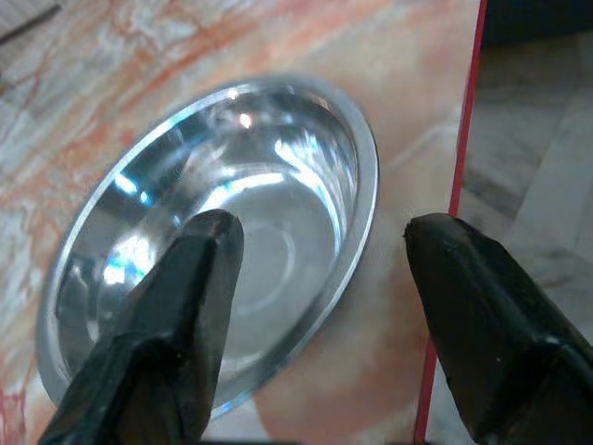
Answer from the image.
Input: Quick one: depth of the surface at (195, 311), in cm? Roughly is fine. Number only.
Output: 6
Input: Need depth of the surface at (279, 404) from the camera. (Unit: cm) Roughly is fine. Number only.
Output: 13
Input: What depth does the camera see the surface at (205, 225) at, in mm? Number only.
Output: 88
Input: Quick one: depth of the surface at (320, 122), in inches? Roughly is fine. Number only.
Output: 6
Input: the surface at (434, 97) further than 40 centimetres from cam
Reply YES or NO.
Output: NO.
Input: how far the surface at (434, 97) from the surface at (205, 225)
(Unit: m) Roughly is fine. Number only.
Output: 0.14
